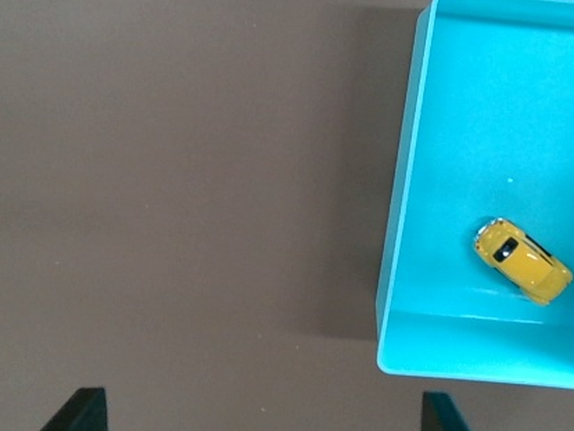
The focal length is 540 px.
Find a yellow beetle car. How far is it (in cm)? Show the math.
Location: (502, 244)
Endpoints: (481, 227), (559, 292)
Span in pixels = √((559 − 481)² + (292 − 227)²) = 102 px
Real span ≈ 9.5 cm
Depth = focal length × real span / span in pixels = 540 × 9.5 / 102 = 50.3 cm
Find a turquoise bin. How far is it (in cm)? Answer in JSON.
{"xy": [567, 117], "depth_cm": 50.2}
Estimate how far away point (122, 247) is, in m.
0.546
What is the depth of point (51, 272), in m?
0.554
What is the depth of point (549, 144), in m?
0.510
